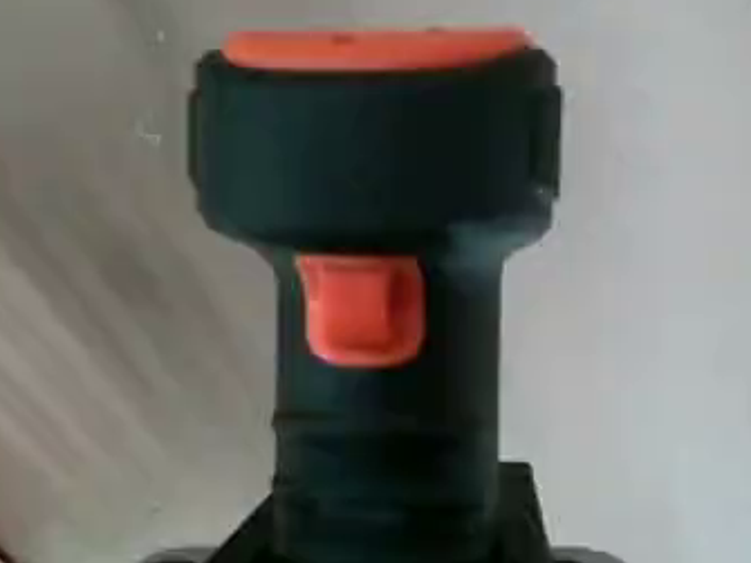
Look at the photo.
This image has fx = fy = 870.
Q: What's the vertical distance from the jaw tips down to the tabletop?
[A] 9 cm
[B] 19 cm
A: B
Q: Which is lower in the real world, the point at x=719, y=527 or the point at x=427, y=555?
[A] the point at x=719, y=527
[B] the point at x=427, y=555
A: A
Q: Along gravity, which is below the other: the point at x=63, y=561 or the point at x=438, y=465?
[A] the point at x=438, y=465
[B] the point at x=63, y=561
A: B
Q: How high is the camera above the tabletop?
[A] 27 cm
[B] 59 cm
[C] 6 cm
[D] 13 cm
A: A
